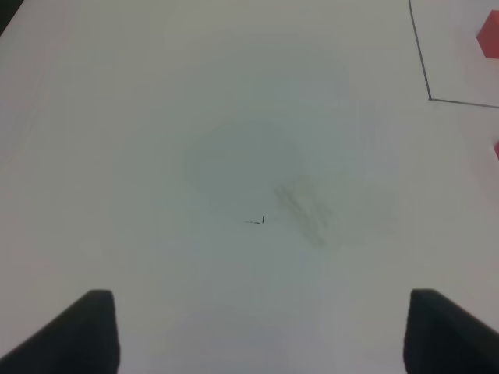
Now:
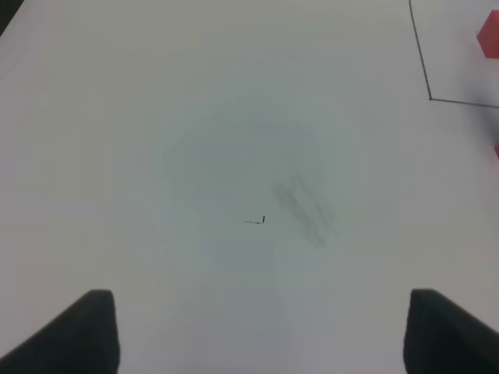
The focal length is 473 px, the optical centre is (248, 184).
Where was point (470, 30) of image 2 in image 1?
[469, 30]
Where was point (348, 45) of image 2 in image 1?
[348, 45]
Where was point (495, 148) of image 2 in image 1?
[495, 148]
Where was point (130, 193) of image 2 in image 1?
[130, 194]
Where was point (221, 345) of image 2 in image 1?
[220, 345]
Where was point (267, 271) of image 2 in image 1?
[267, 271]
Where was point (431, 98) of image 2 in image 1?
[431, 98]
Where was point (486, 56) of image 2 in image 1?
[486, 56]
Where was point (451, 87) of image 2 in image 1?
[450, 87]
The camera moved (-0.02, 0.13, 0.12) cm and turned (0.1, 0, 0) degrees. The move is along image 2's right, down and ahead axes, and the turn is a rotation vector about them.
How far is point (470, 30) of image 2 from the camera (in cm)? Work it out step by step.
Same point in image 1: (469, 30)
Lens distortion: small
With the camera's turn undone = (469, 30) rotated by (-0.1, 0, 0) degrees = (469, 31)
Disparity in x = 469 − 470 = -1 px, too small to triangulate
Depth ≈ 64.1 cm
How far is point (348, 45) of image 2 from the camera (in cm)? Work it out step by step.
Same point in image 1: (348, 45)
Lens distortion: small
With the camera's turn undone = (348, 45) rotated by (-0.1, 0, 0) degrees = (348, 46)
Disparity in y = 46 − 45 = 1 px, too small to triangulate
Depth ≈ 59.7 cm
